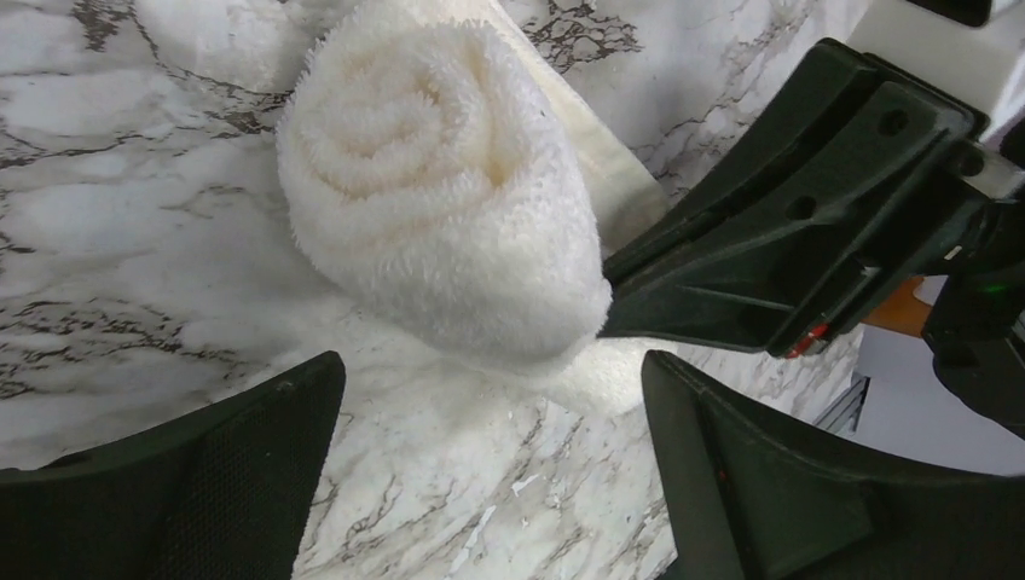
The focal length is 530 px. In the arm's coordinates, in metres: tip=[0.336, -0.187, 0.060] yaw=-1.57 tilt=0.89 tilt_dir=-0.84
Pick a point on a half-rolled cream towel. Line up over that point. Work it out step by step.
Half-rolled cream towel: pixel (432, 180)
Going straight down, the gripper lands at: (401, 317)
Offset right in the image ~ -0.021 m (as if seen from straight overhead; perspective puts the point's pixel right of the landing spot)
Offset up in the image ~ 0.052 m
Image right, in the arm's axes = (cos(yaw), sin(yaw)) = (cos(-1.57), sin(-1.57)) = (0.001, -1.000)
Image up, in the arm's axes = (-sin(yaw), cos(yaw)) = (1.000, 0.001)
Move = offset right * image right + offset up * image up = -0.021 * (0.001, -1.000) + 0.052 * (1.000, 0.001) = (0.052, 0.021) m
New position = tip + move = (0.336, -0.187) + (0.052, 0.021) = (0.388, -0.166) m
Length of the move = sqrt(0.052**2 + 0.021**2) = 0.056 m
Lined up before moving (within 0.02 m)? 0.056 >= 0.02, so no
